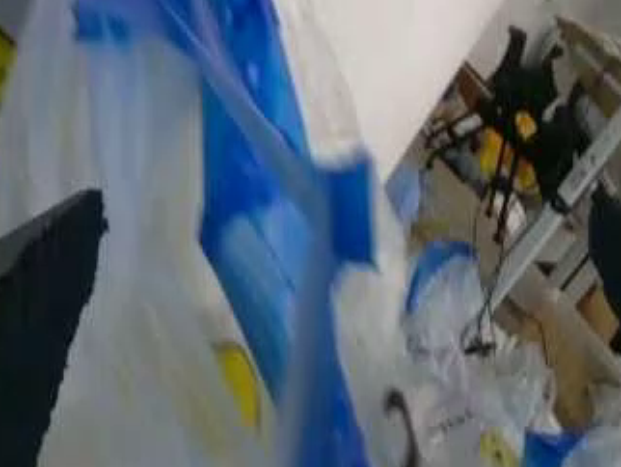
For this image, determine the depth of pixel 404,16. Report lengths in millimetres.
~560 millimetres
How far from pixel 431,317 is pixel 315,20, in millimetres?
~659 millimetres
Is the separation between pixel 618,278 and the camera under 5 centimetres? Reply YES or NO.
NO
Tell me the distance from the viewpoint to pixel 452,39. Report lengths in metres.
~0.65 metres
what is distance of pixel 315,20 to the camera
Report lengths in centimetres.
~48 centimetres
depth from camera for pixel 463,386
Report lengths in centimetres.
~97 centimetres
